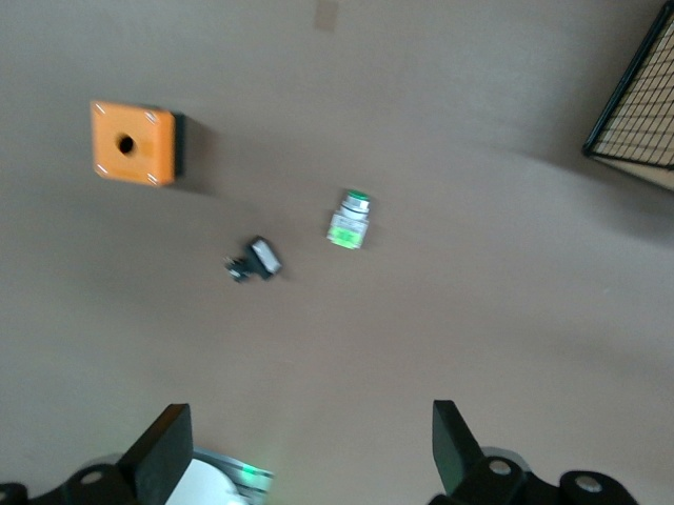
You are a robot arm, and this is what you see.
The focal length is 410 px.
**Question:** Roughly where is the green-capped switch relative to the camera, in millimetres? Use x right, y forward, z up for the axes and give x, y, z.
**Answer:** (11, 473, 39)

